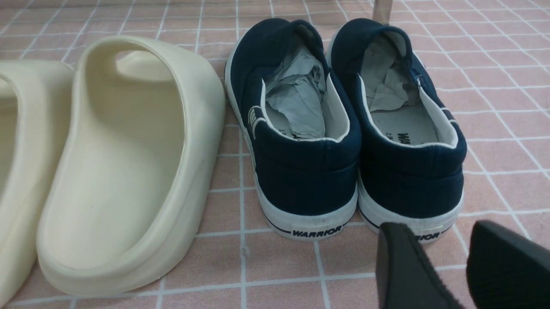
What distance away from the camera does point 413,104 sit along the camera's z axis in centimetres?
28.6

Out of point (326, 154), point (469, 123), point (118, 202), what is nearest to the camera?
point (326, 154)

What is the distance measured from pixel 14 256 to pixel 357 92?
249 millimetres

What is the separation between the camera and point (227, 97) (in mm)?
393

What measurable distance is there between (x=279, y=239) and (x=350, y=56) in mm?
149

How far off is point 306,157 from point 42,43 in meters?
0.495

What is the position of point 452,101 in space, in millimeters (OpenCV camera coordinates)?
(176, -62, 408)

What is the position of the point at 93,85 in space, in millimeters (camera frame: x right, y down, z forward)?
(-155, -62, 320)

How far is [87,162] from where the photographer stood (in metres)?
0.295

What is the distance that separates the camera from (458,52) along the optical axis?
48.6 centimetres

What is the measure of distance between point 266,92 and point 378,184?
0.106 meters

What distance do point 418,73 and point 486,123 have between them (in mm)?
140

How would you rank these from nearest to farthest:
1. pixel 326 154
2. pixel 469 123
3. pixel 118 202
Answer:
pixel 326 154 < pixel 118 202 < pixel 469 123

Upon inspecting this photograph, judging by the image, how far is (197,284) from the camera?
0.257m

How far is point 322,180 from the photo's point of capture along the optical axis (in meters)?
0.242

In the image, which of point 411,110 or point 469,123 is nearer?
point 411,110

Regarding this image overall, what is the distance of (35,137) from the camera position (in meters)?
0.277

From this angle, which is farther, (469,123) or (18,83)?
(469,123)

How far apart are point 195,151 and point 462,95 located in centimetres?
30.0

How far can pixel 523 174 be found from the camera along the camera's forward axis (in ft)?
1.070

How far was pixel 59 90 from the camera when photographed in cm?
31.2

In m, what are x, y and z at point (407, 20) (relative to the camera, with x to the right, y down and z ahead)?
(0.180, -0.205, 0.568)
